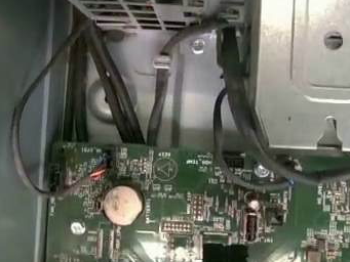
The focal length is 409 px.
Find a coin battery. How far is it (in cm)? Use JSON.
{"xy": [122, 204], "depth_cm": 20.6}
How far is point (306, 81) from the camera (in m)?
0.131
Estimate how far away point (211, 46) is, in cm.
22.7
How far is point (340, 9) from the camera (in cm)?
13.2
